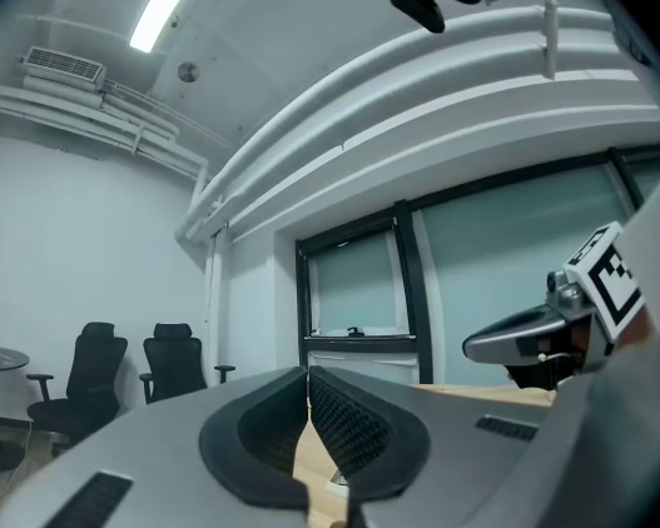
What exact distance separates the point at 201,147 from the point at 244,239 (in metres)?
1.52

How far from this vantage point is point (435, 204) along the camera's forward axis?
1.17 meters

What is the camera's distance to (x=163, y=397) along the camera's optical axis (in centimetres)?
90.3

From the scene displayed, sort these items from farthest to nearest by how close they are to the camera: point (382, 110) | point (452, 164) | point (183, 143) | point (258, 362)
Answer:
point (183, 143) → point (258, 362) → point (452, 164) → point (382, 110)

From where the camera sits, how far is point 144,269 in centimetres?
132.8

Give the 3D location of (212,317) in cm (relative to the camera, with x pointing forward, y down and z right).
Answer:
(144.7, 46.7, -104.5)

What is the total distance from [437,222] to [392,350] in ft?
2.85

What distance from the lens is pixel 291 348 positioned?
4.411 feet

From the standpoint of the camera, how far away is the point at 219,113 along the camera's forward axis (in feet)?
5.37

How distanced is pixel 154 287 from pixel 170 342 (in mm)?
591

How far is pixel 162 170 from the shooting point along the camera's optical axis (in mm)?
1622

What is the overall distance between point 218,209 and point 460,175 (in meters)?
1.77

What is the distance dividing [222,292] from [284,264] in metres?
0.78

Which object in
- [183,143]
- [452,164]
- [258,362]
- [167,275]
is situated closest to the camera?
[452,164]

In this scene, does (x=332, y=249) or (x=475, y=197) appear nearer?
(x=475, y=197)

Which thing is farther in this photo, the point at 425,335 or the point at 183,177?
the point at 183,177

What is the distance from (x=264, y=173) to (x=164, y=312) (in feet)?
5.30

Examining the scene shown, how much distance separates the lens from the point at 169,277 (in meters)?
1.53

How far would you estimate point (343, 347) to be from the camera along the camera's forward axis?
1260mm

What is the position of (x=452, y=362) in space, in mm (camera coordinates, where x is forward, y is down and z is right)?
(938, 559, 736)

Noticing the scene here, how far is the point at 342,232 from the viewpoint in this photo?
1.46 m

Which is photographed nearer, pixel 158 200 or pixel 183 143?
pixel 158 200

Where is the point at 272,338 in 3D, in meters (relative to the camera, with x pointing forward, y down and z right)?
(1.254, 0.538, -0.411)
